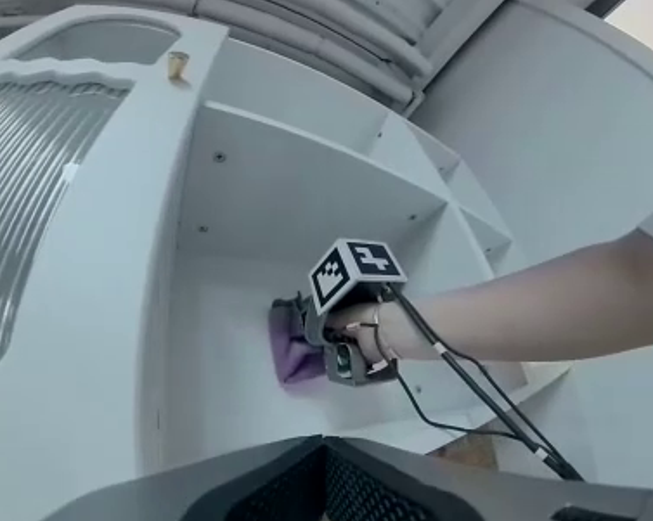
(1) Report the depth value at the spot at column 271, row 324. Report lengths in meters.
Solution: The range from the camera to the spot at column 271, row 324 is 0.401 meters.
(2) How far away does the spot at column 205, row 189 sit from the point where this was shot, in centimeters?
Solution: The range from the camera to the spot at column 205, row 189 is 32.1 centimeters.
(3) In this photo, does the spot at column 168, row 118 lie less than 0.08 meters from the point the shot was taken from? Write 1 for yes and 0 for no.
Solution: 0
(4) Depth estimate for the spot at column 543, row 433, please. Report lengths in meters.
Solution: From where the picture was taken, the spot at column 543, row 433 is about 0.412 meters away.
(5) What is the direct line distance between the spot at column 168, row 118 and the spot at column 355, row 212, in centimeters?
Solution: As the crow flies, the spot at column 168, row 118 to the spot at column 355, row 212 is 29.2 centimeters.
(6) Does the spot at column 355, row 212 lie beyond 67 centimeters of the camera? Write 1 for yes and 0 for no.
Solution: 0
